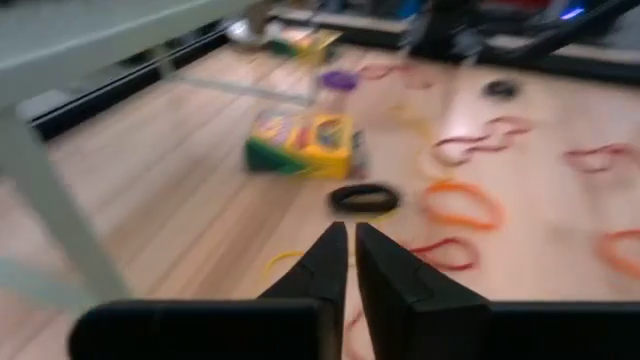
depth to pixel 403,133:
370 millimetres.
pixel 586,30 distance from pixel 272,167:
516 millimetres.
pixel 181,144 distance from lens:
340 millimetres.
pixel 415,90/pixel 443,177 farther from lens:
Pixel 415,90.
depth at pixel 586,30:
475 millimetres.
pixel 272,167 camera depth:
301 millimetres.
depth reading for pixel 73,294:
206 millimetres.
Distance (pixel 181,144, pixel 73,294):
176 millimetres.
